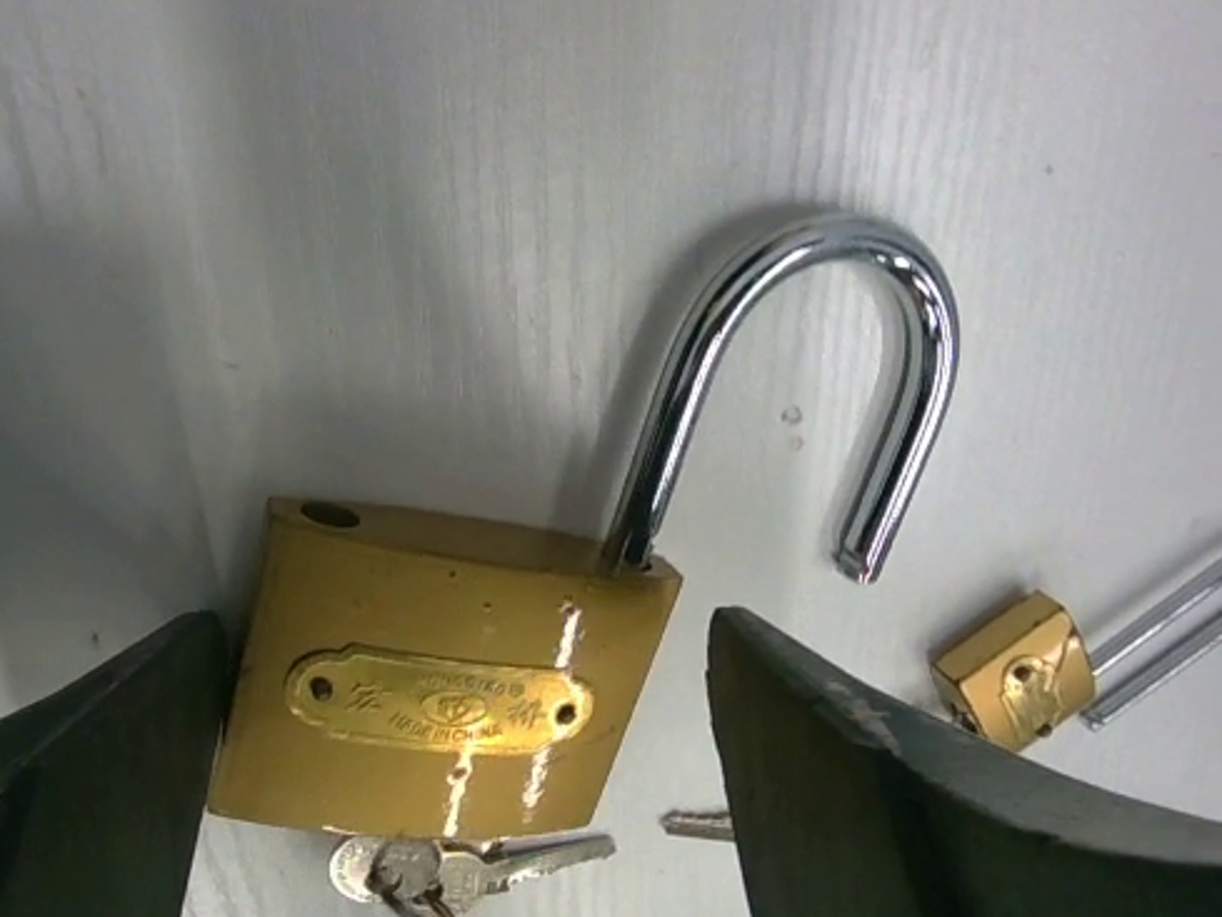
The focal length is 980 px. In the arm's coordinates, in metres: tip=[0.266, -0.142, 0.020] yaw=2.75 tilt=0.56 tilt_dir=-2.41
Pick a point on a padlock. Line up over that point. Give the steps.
Padlock: pixel (443, 668)
Where the gripper would land: (462, 629)
Error right in the picture ≈ -0.005 m
Error up in the picture ≈ -0.001 m
Picture right, in the arm's axes = (cos(yaw), sin(yaw)) = (cos(2.75), sin(2.75)) = (-0.924, 0.382)
Picture up, in the arm's axes = (-sin(yaw), cos(yaw)) = (-0.382, -0.924)
Move = error right × picture right + error up × picture up = -0.005 × (-0.924, 0.382) + (-0.001) × (-0.382, -0.924) = (0.005, -0.001) m
Goal = tip + move = (0.266, -0.142) + (0.005, -0.001) = (0.271, -0.143) m
Distance to move = √(0.005² + (-0.001)²) = 0.005 m
Lined up before moving (within 0.02 m)? 0.005 < 0.02, so yes
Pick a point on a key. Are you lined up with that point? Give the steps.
Key: pixel (471, 878)
Where the gripper would land: (462, 629)
Error right in the picture ≈ 0.003 m
Error up in the picture ≈ -0.056 m
Picture right, in the arm's axes = (cos(yaw), sin(yaw)) = (cos(2.75), sin(2.75)) = (-0.924, 0.382)
Picture up, in the arm's axes = (-sin(yaw), cos(yaw)) = (-0.382, -0.924)
Move = error right × picture right + error up × picture up = 0.003 × (-0.924, 0.382) + (-0.056) × (-0.382, -0.924) = (0.019, 0.053) m
Goal = tip + move = (0.266, -0.142) + (0.019, 0.053) = (0.285, -0.089) m
Distance to move = √(0.019² + 0.053²) = 0.056 m
Lined up (within 0.02 m)? 0.056 ≥ 0.02, so no
